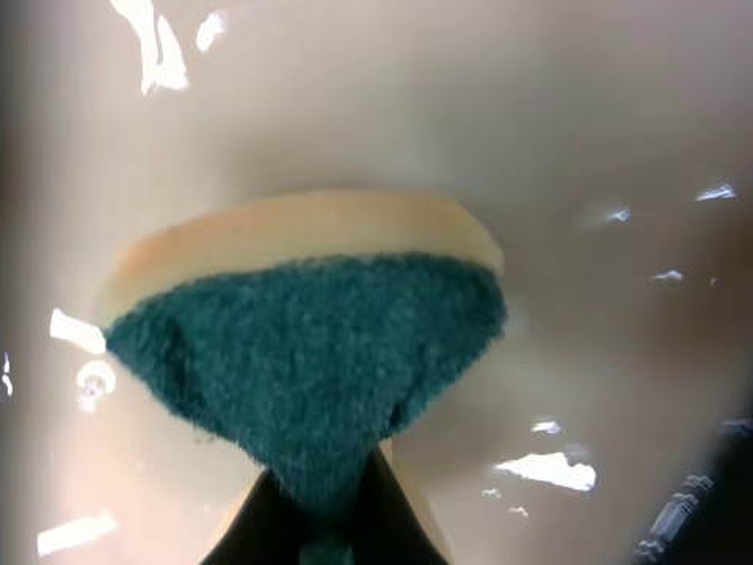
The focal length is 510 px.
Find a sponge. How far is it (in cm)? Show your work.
Pixel: (300, 313)
Edge pixels: (212, 431), (452, 203)
Apparent size = √((452 - 212)² + (431 - 203)²) = 331 px
Physical size ≈ 6.0 cm
Depth = focal length · physical size / apparent size = 510 · 6.0 / 331 = 9.2 cm
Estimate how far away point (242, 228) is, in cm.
9.6
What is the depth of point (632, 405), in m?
0.113
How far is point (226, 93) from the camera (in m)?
0.091
